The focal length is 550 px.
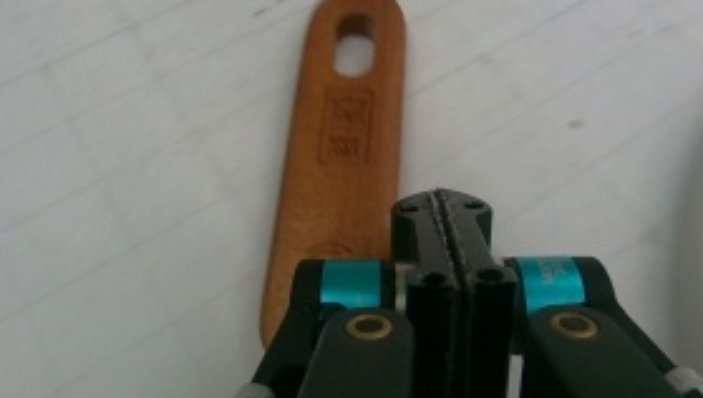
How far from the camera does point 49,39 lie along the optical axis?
0.145m

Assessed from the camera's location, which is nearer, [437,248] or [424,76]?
[437,248]

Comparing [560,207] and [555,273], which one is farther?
[560,207]

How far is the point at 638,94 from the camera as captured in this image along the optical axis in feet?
0.420

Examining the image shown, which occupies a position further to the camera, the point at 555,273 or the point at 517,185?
the point at 517,185

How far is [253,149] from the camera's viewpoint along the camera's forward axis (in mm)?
126

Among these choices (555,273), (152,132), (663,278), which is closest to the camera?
(555,273)

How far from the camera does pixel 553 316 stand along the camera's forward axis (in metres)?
0.067

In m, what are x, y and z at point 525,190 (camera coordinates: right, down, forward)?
(0.038, -0.002, 0.118)

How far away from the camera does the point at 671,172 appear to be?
0.118 m

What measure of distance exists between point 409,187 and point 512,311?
51mm

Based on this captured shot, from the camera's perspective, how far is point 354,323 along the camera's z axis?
68 millimetres

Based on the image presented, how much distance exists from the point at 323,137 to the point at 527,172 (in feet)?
0.150

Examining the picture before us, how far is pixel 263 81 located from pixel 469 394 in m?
0.090

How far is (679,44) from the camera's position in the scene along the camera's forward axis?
0.443 feet

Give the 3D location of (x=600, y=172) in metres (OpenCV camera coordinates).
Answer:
(0.055, -0.006, 0.119)

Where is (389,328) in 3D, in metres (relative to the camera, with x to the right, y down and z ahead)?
(0.005, 0.016, 0.067)

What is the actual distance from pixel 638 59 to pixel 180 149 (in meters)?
0.113

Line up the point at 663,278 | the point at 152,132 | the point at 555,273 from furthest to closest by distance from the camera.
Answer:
the point at 152,132
the point at 663,278
the point at 555,273

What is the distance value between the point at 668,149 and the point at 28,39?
15.9cm

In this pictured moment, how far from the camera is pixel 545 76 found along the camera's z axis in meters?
0.132

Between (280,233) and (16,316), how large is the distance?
5.5cm

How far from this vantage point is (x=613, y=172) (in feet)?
0.389
